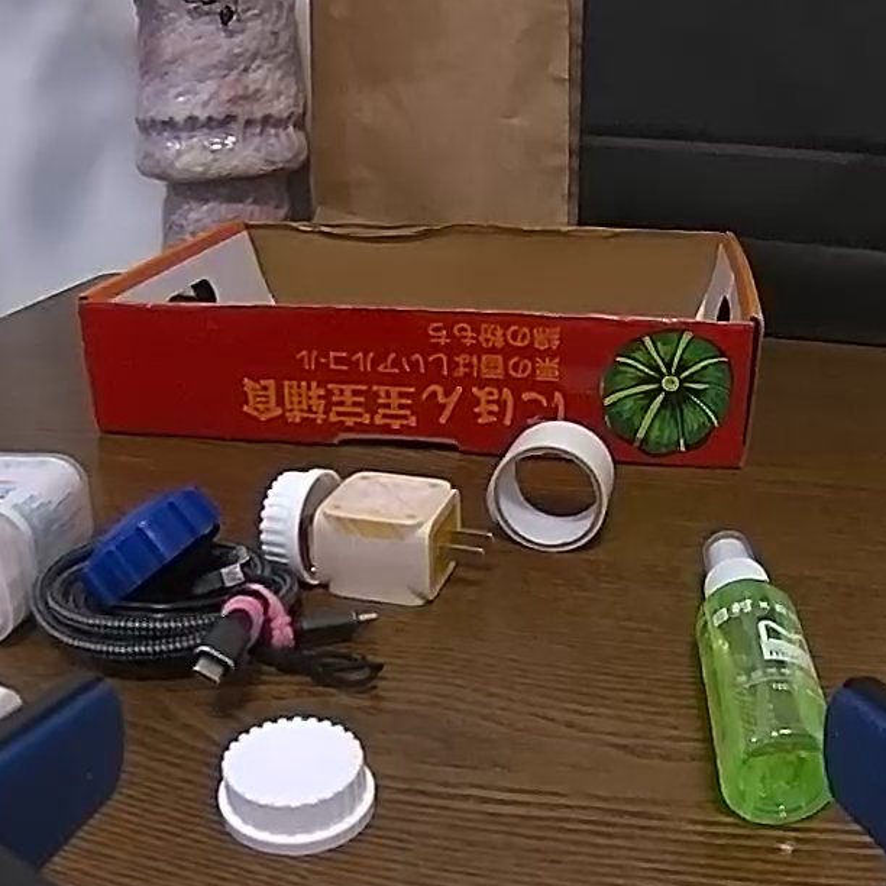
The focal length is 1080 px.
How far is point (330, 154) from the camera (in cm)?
80.9
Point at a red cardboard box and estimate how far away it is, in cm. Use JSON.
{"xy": [277, 335], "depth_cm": 49.7}
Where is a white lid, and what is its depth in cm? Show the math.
Position in the image: (294, 779)
Edge pixels: (220, 786), (374, 786)
Size in the image = 374 − 220 = 154 px
Actual size ≈ 4.0 cm
Distance from the camera = focal length × actual size / size in the image = 1080 × 4.0 / 154 = 28.1 cm
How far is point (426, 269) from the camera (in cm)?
71.2
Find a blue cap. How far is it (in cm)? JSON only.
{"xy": [173, 524], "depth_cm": 34.7}
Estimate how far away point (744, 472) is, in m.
0.487
